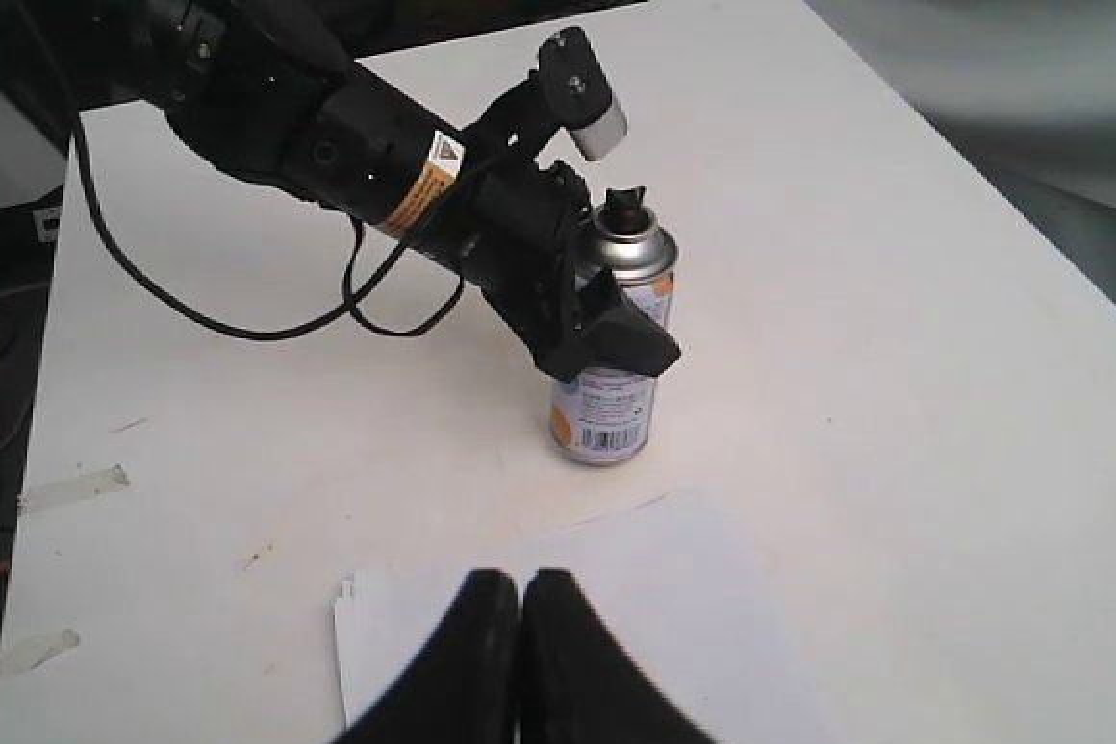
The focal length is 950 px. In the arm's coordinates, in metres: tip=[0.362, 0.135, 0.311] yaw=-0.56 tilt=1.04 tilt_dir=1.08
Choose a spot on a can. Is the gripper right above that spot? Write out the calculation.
Can: pixel (607, 395)
Where the gripper would land: below the picture
Error right in the picture ≈ 0.025 m
Error up in the picture ≈ 0.273 m
Picture right, in the arm's axes = (cos(yaw), sin(yaw)) = (cos(-0.56), sin(-0.56)) = (0.847, -0.531)
Picture up, in the arm's axes = (-sin(yaw), cos(yaw)) = (0.531, 0.847)
Move = error right × picture right + error up × picture up = 0.025 × (0.847, -0.531) + 0.273 × (0.531, 0.847) = (0.166, 0.218) m
Target = tip + move = (0.362, 0.135) + (0.166, 0.218) = (0.528, 0.353) m
Distance to move = √(0.166² + 0.218²) = 0.274 m
Lined up (within 0.02 m)? 0.274 ≥ 0.02, so no
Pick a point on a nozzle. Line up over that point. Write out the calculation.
Nozzle: pixel (620, 200)
Where the gripper would land: below the picture
Error right in the picture ≈ 0.035 m
Error up in the picture ≈ 0.321 m
Picture right, in the arm's axes = (cos(yaw), sin(yaw)) = (cos(-0.56), sin(-0.56)) = (0.847, -0.531)
Picture up, in the arm's axes = (-sin(yaw), cos(yaw)) = (0.531, 0.847)
Move = error right × picture right + error up × picture up = 0.035 × (0.847, -0.531) + 0.321 × (0.531, 0.847) = (0.200, 0.253) m
Target = tip + move = (0.362, 0.135) + (0.200, 0.253) = (0.562, 0.388) m
Distance to move = √(0.200² + 0.253²) = 0.323 m
Lined up to begin with (within 0.02 m)? 0.323 ≥ 0.02, so no
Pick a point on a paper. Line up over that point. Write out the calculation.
Paper: pixel (728, 598)
Where the gripper would land: below the picture
Error right in the picture ≈ 0.080 m
Error up in the picture ≈ 0.186 m
Picture right, in the arm's axes = (cos(yaw), sin(yaw)) = (cos(-0.56), sin(-0.56)) = (0.847, -0.531)
Picture up, in the arm's axes = (-sin(yaw), cos(yaw)) = (0.531, 0.847)
Move = error right × picture right + error up × picture up = 0.080 × (0.847, -0.531) + 0.186 × (0.531, 0.847) = (0.167, 0.115) m
Target = tip + move = (0.362, 0.135) + (0.167, 0.115) = (0.529, 0.250) m
Distance to move = √(0.167² + 0.115²) = 0.203 m
Lined up to begin with (within 0.02 m)? 0.203 ≥ 0.02, so no
